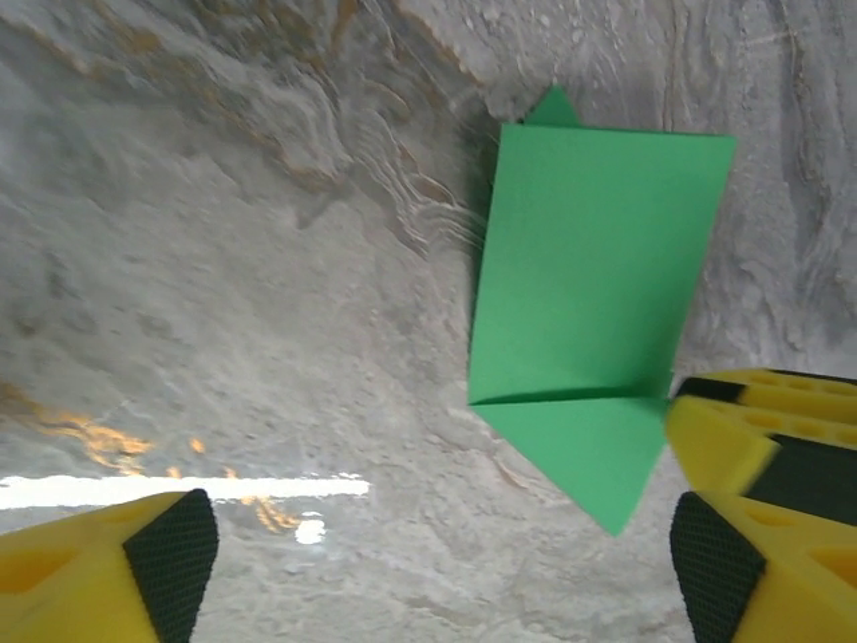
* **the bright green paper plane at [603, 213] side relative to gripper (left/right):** right
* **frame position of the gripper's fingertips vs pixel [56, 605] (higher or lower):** higher
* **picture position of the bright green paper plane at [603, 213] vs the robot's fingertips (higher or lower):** higher
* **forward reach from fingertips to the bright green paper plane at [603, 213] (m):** 0.110
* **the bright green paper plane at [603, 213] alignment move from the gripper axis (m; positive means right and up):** (0.055, 0.028)
